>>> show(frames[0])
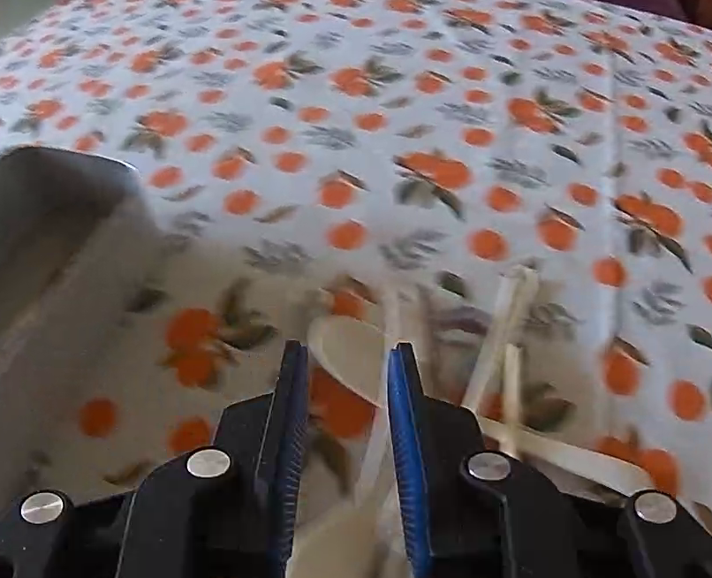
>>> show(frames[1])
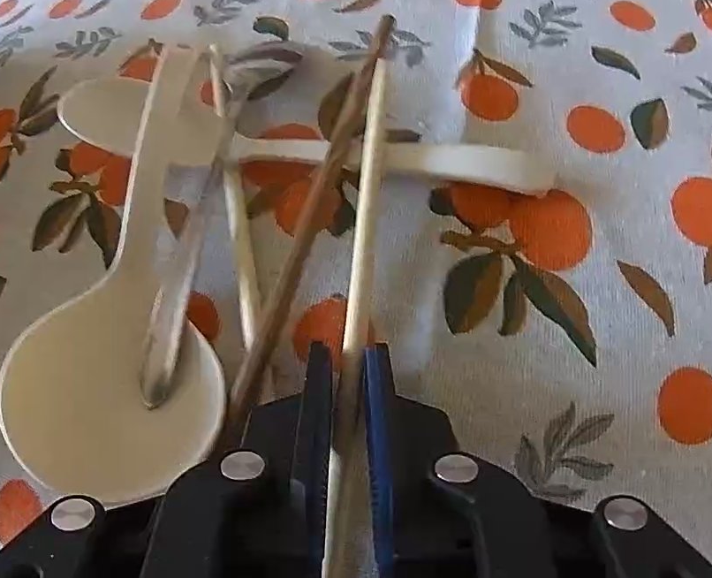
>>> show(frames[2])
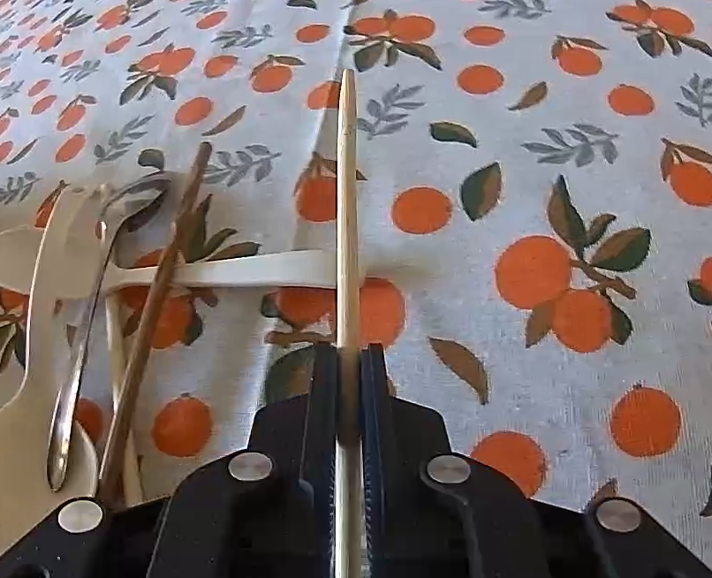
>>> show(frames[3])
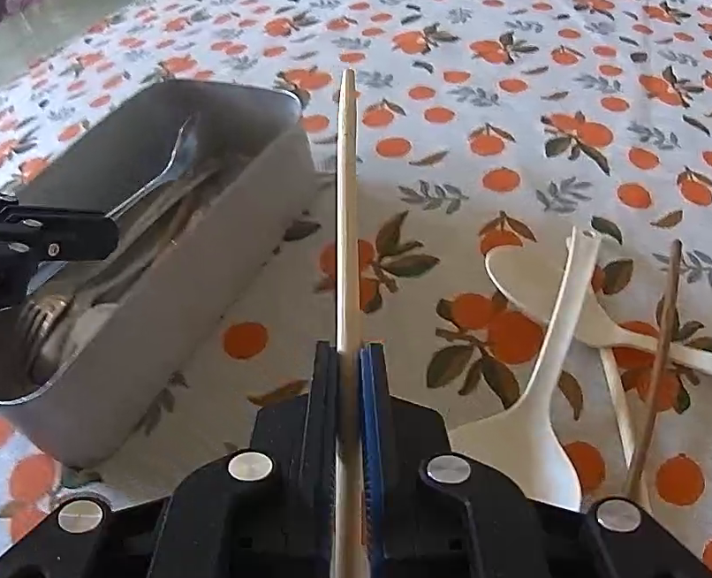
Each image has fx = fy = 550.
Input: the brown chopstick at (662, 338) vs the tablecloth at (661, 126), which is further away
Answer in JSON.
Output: {"answer": "tablecloth"}
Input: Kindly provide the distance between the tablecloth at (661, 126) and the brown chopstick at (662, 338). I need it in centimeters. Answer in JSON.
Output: {"answer_cm": 18.3}
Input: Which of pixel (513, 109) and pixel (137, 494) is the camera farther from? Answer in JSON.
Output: {"answer": "pixel (513, 109)"}
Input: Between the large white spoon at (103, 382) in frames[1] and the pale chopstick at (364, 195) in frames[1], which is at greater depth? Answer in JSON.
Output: {"answer": "pale chopstick"}
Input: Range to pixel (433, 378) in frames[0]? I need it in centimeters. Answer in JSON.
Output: {"answer_cm": 23.8}
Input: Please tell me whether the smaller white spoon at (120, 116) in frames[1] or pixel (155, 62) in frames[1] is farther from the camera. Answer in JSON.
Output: {"answer": "pixel (155, 62) in frames[1]"}
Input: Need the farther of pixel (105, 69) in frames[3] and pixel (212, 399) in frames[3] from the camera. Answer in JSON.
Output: {"answer": "pixel (105, 69) in frames[3]"}
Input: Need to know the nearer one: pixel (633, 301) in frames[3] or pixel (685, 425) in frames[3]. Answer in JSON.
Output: {"answer": "pixel (685, 425) in frames[3]"}
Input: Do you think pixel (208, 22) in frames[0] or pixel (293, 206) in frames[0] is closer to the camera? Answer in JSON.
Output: {"answer": "pixel (293, 206) in frames[0]"}
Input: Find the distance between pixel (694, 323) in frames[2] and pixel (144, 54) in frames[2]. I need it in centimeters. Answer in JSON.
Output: {"answer_cm": 32.5}
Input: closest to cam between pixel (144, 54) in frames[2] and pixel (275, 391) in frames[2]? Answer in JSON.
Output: {"answer": "pixel (275, 391) in frames[2]"}
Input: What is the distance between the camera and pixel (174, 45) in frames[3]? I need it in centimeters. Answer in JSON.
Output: {"answer_cm": 47.7}
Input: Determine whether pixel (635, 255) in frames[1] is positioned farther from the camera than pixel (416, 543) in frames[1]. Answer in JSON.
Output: {"answer": true}
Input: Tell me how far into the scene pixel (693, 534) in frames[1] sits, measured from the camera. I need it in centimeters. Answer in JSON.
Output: {"answer_cm": 10.5}
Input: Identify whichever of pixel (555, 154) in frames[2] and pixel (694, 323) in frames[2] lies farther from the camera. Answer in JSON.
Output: {"answer": "pixel (555, 154) in frames[2]"}
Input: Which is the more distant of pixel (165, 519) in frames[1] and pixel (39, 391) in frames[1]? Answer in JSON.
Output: {"answer": "pixel (39, 391) in frames[1]"}
